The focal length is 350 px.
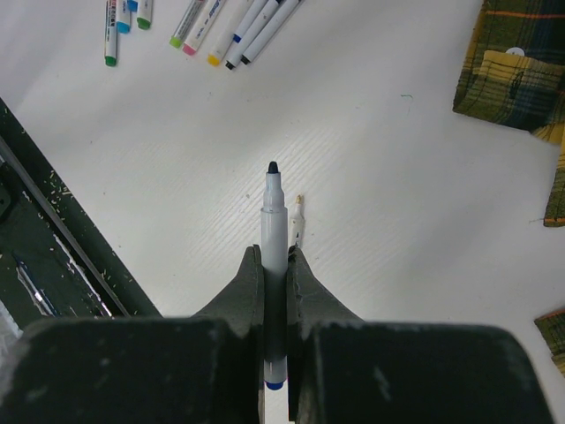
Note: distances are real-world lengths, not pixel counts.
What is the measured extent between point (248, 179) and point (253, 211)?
30mm

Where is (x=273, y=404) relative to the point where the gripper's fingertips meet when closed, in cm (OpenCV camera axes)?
(-0.1, 3.3, -6.0)

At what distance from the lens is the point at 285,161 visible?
1.005ft

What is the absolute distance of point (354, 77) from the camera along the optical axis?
0.288 m

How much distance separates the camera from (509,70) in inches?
9.01

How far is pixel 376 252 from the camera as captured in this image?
28.4 centimetres

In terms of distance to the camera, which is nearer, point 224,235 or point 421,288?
point 421,288

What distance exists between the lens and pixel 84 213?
1.284ft

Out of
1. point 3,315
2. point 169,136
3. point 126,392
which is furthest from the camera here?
point 3,315

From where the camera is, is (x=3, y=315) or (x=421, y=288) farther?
(x=3, y=315)

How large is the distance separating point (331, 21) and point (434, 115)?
119mm

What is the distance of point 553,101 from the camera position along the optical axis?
22.8 centimetres

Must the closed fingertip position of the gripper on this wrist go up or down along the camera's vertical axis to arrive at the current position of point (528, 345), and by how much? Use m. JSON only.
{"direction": "down", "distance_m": 0.081}

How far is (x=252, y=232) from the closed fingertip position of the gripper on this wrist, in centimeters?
16.8

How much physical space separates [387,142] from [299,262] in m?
0.193

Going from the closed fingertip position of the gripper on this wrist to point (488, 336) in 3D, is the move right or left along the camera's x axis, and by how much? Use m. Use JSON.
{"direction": "right", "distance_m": 0.023}

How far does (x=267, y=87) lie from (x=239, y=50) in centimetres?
4.2

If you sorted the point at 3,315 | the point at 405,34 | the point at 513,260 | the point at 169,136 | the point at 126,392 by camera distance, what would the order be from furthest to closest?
the point at 3,315 → the point at 169,136 → the point at 405,34 → the point at 513,260 → the point at 126,392

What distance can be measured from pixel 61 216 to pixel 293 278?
39.8 cm

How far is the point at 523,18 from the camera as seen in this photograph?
0.238 metres

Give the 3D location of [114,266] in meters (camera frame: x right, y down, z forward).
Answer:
(-0.187, 0.059, 0.380)

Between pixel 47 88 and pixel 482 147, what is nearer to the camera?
pixel 482 147

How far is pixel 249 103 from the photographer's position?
0.317m

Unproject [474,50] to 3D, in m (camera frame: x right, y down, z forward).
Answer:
(0.145, -0.122, 0.257)

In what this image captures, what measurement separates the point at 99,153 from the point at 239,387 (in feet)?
1.256

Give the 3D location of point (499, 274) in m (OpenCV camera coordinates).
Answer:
(0.163, 0.046, 0.258)

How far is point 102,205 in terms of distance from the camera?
368mm
